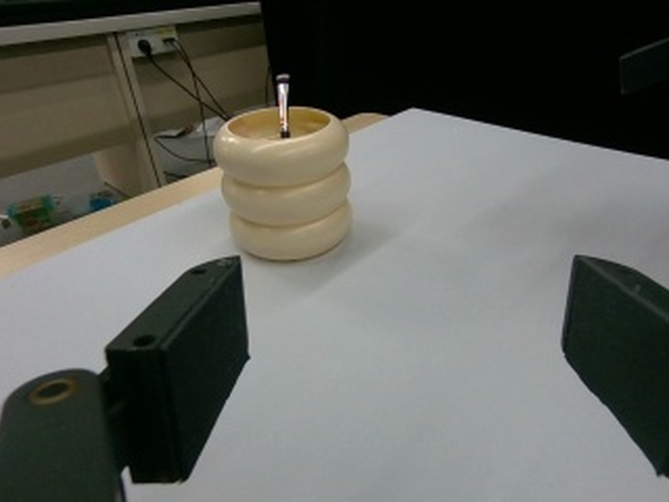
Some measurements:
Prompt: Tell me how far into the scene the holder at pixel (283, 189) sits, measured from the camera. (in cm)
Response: roughly 32.9 cm

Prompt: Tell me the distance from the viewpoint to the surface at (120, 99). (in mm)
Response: roughly 1610 mm

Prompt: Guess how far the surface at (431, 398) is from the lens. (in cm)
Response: roughly 24.7 cm

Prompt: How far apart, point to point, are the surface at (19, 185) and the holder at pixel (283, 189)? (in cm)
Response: roughly 216.9 cm

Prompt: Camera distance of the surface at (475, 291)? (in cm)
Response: roughly 32.0 cm

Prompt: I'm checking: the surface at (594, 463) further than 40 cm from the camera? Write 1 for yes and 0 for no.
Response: 0

